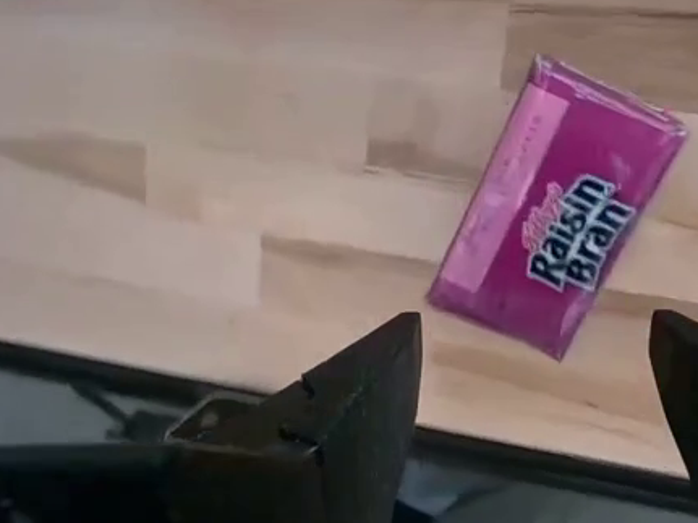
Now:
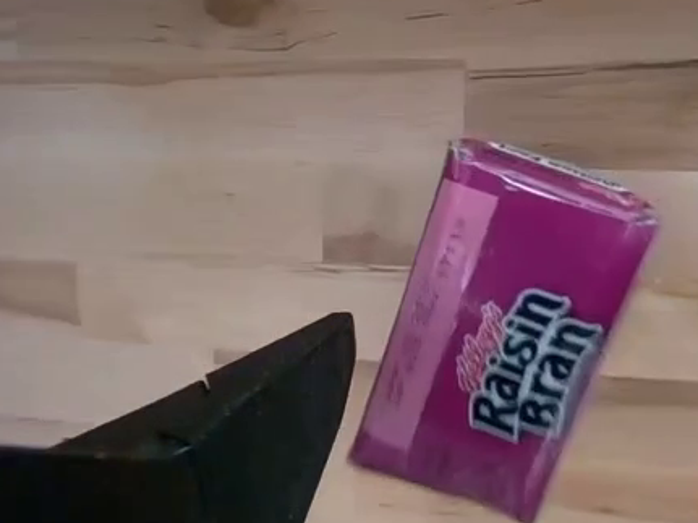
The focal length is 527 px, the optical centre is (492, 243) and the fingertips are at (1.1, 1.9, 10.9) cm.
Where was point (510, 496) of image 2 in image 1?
[550, 332]
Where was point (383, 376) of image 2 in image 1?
[461, 234]
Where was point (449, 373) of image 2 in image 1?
[516, 234]
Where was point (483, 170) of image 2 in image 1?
[559, 80]
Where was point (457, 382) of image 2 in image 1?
[521, 242]
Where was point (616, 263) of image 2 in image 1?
[652, 162]
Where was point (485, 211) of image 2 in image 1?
[557, 112]
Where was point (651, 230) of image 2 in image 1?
[681, 140]
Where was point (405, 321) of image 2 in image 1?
[484, 193]
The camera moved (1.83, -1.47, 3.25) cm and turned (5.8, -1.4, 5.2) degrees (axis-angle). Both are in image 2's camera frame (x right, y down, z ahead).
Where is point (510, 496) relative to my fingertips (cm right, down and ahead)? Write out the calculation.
In image 1: (550, 332)
Lens distortion: small
With the camera's turn undone = (550, 332) rotated by (-5.8, 1.4, -5.2) degrees = (575, 382)
Parallax in y = 382 − 496 = -114 px
Pixels from centre = 382 − 243 = 139 px
Depth = (focal length × move down − pixels from centre × move ahead) / parallax = (527 × (-1.47) − 139 × 3.25) / (-114) = (-774.69 − 451.75) / (-114) = -1226.44 / (-114) = 10.8 cm
Right of the camera = (x − centre x) × depth / focal length = (510 − 492) × 10.8 / 527 = 0.4 cm
Down from the camera = (y − centre y) × depth / focal length = (496 − 243) × 10.8 / 527 = 5.2 cm
Offset = (right, down, depth) − fingertips = (0.4, 5.2, 10.8) − (1.1, 1.9, 10.9) = (-0.7, 3.3, -0.1) cm
Would closing now pinch that exact spot? no
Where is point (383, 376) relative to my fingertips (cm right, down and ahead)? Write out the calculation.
In image 1: (461, 234)
Lens distortion: small
With the camera's turn undone = (461, 234) rotated by (-5.8, 1.4, -5.2) degrees = (476, 290)
Parallax in x = 476 − 383 = 93 px
Pixels from centre = 476 − 492 = -16 px
Depth = (focal length × move right − pixels from centre × move ahead) / parallax = (527 × 1.83 − (-16) × 3.25) / 93 = (964.41 − (-52)) / 93 = 1016.41 / 93 = 10.9 cm
Right of the camera = (x − centre x) × depth / focal length = (383 − 492) × 10.9 / 527 = -2.3 cm
Down from the camera = (y − centre y) × depth / focal length = (376 − 243) × 10.9 / 527 = 2.8 cm
Offset = (right, down, depth) − fingertips = (-2.3, 2.8, 10.9) − (1.1, 1.9, 10.9) = (-3.4, 0.9, 0.0) cm
Would closing now pinch that exact spot? maybe
